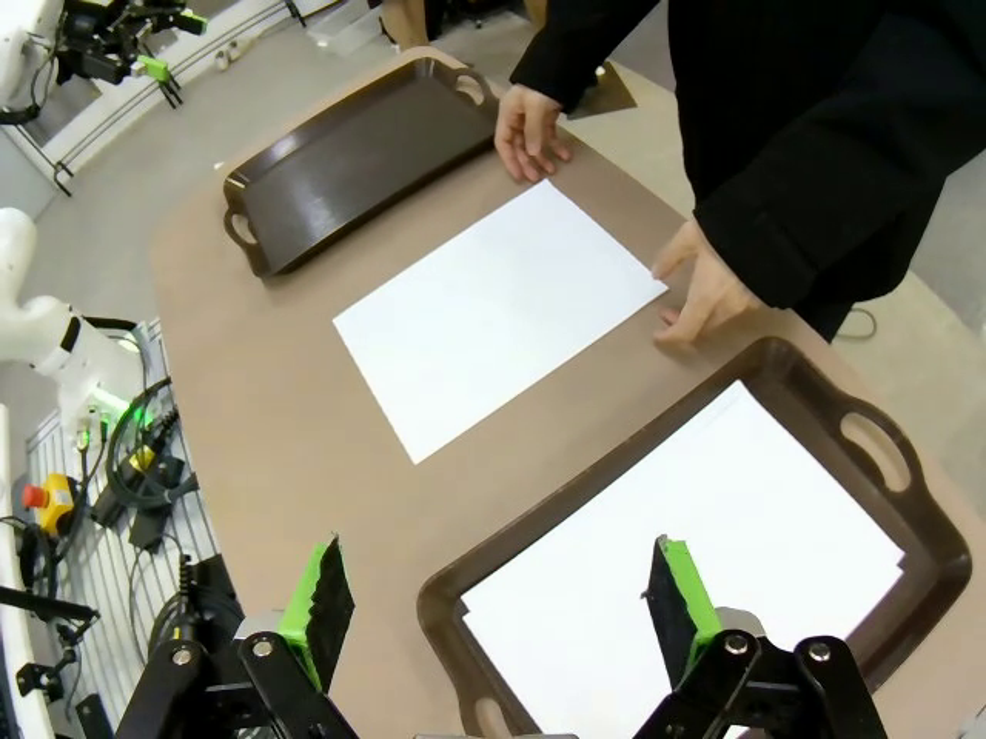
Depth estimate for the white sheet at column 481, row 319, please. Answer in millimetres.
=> 557 millimetres
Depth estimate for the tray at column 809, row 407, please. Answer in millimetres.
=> 431 millimetres
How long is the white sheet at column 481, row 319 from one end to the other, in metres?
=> 0.294 metres
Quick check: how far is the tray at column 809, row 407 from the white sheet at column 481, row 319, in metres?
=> 0.324 metres
